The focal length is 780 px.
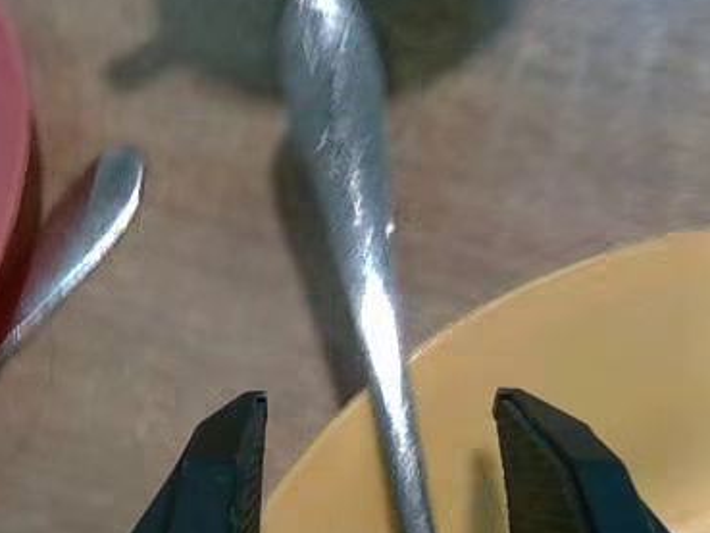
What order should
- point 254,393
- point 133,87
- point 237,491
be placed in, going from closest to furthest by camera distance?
1. point 237,491
2. point 254,393
3. point 133,87

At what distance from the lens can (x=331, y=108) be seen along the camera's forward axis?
14.7cm

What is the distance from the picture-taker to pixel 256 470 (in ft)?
0.31

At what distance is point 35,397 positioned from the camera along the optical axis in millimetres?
147

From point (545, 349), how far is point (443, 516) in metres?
0.03

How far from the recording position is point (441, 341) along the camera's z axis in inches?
4.91

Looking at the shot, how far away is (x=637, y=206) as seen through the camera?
165 millimetres

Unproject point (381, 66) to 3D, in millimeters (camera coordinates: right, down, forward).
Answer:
(6, -47, 189)

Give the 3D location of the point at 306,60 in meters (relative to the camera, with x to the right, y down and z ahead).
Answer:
(-0.009, -0.039, 0.149)

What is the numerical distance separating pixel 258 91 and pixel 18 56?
5.5cm

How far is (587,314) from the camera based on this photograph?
0.13 metres

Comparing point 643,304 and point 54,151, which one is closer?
point 643,304

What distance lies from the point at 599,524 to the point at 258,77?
5.33 inches

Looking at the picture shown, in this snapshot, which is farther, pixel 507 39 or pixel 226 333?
pixel 507 39

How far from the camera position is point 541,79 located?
0.18 m

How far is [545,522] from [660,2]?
14.8cm

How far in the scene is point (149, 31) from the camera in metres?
0.19

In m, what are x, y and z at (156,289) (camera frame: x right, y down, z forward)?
(-0.040, 0.005, 0.155)

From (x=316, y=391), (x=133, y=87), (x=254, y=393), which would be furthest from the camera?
(x=133, y=87)

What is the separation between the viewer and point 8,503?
0.14 meters

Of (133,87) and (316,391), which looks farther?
(133,87)

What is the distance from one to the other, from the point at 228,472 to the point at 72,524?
69 millimetres

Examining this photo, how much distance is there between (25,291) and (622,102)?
0.14 metres
